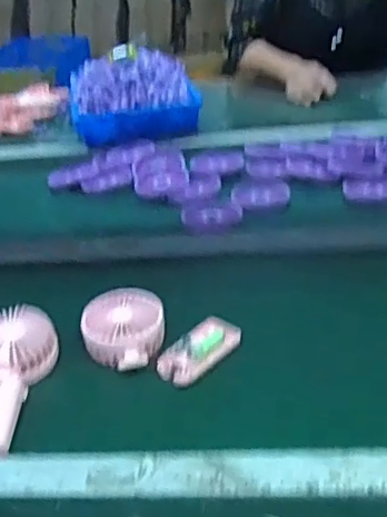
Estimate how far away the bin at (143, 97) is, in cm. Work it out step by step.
Edges: (70, 97), (202, 98)
Physical size ≈ 26.6 cm
Apparent size = √((202 - 70)² + (98 - 97)²) = 132 px
Focal length ≈ 670 px
Distance from the camera = focal length · physical size / apparent size = 670 · 26.6 / 132 = 135.0 cm
